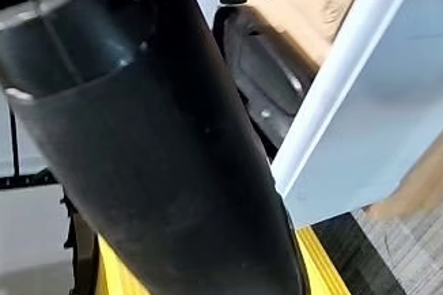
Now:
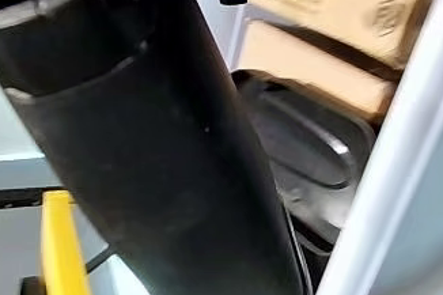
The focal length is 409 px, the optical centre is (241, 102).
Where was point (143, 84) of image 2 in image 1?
on the gripper
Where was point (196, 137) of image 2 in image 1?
on the gripper
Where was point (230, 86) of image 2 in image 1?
on the gripper
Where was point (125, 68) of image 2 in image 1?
on the gripper
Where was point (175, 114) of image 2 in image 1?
on the gripper
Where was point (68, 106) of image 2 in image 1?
on the gripper
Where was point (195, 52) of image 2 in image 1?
on the gripper
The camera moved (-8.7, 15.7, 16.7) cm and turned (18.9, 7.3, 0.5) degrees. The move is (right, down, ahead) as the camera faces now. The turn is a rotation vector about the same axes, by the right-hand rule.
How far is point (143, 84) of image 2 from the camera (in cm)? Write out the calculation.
In image 1: it moves with the camera, so can't triangulate
Depth ≈ 6.2 cm
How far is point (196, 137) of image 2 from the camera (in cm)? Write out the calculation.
In image 1: it moves with the camera, so can't triangulate
Depth ≈ 6.8 cm
